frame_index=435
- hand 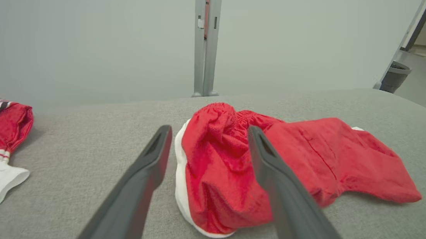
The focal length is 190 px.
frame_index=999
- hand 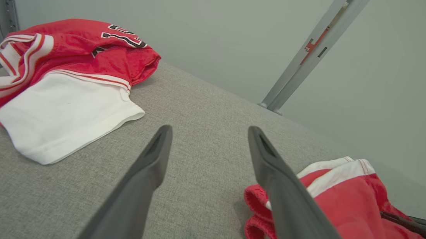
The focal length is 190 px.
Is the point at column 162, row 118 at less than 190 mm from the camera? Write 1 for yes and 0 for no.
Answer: 0
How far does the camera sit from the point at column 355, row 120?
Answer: 721 mm
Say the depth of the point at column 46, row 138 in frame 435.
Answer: 264 mm
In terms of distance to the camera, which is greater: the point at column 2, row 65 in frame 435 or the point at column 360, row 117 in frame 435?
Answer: the point at column 2, row 65 in frame 435
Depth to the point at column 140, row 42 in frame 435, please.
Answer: 570 mm
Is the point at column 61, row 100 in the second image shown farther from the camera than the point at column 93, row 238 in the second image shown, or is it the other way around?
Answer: the point at column 61, row 100 in the second image shown
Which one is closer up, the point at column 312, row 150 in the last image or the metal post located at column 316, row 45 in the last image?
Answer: the point at column 312, row 150 in the last image
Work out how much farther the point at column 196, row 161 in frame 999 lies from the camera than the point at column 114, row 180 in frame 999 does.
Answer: 53 mm
